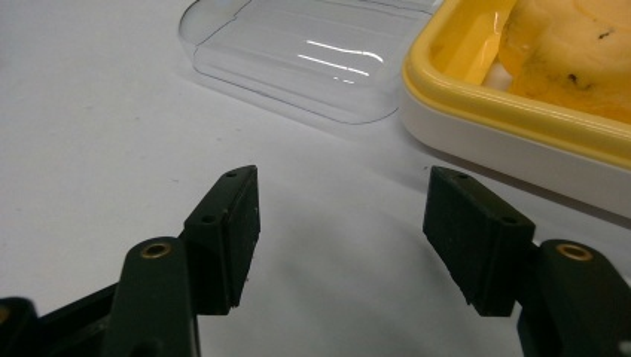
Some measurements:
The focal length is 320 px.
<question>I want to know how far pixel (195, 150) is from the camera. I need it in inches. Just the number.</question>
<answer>6</answer>
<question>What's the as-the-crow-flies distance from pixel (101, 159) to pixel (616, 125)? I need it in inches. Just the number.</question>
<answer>8</answer>
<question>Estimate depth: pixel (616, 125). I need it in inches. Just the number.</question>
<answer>3</answer>
